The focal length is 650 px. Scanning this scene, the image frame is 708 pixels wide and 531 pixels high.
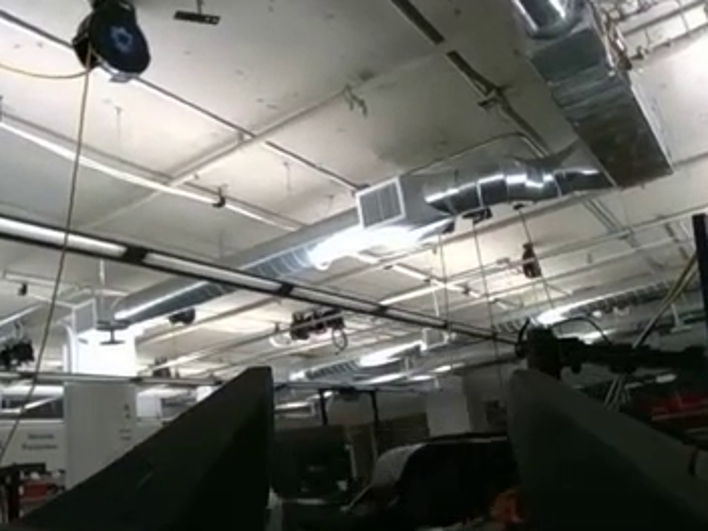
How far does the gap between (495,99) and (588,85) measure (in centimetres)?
60.1

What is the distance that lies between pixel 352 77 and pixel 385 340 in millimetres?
2397

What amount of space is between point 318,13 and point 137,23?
2.360 feet

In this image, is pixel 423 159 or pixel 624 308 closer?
pixel 423 159

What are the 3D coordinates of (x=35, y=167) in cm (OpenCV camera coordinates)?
(-164.2, -50.1, 330.3)

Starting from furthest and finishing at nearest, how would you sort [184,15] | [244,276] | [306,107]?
[244,276]
[306,107]
[184,15]

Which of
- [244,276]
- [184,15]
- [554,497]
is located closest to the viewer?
[554,497]

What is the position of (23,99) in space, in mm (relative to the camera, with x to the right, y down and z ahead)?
(-1472, -737, 2854)

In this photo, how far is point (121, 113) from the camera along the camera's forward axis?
119.92 inches

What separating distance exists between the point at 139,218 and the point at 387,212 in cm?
149.5

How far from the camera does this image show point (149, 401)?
16.152 feet

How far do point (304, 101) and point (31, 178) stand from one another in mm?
1505

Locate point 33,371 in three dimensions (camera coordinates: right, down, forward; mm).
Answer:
(-2423, 797, 4805)

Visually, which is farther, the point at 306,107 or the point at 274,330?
the point at 274,330

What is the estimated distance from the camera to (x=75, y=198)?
362.0 centimetres

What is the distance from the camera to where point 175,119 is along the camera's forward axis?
124.08 inches

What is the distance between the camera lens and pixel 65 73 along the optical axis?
2.755 m

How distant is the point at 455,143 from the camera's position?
3683 millimetres

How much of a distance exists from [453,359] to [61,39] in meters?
3.380

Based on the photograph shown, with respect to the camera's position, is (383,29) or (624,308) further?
(624,308)

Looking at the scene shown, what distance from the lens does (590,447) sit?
7.7 centimetres

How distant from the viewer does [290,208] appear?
4070 millimetres

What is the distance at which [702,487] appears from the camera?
0.214ft
